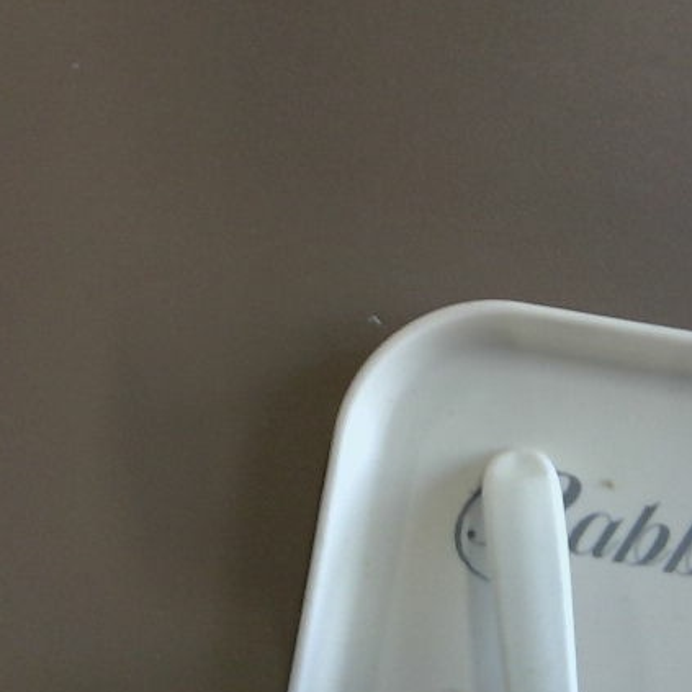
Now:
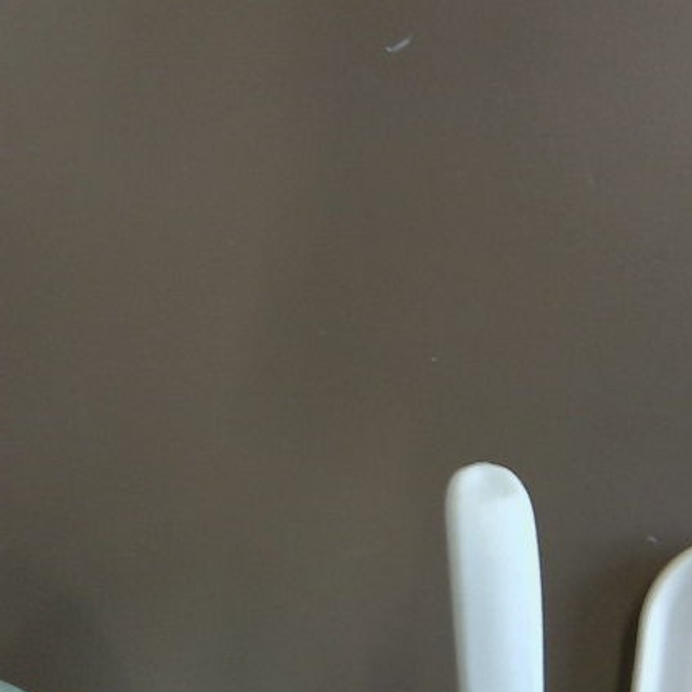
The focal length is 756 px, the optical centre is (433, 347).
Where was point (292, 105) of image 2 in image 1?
out of view
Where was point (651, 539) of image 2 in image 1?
[374, 319]
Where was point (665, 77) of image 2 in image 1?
out of view
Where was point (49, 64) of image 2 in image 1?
out of view
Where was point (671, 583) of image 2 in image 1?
[385, 372]
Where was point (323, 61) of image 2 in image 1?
out of view
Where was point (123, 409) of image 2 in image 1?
out of view
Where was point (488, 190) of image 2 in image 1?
out of view
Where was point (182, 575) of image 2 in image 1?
out of view
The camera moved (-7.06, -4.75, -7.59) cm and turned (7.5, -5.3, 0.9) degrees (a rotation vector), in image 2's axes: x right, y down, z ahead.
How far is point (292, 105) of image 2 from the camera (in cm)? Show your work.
Same point in image 1: out of view, so can't triangulate
Depth ≈ 30.1 cm
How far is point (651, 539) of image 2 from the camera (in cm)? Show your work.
Same point in image 1: (374, 319)
Lens distortion: small
With the camera's turn undone = (374, 319) rotated by (-7.5, 5.3, -0.9) degrees = (444, 419)
Shift in x = 444 − 651 = -207 px
Pixels from centre = 444 − 433 = 11 px
Depth = (focal length × move right − pixels from centre × move ahead) / shift = (756 × (-7.06) − 11 × (-7.59)) / (-207) = (-5337.36 − (-83.49)) / (-207) = -5253.87 / (-207) = 25.4 cm
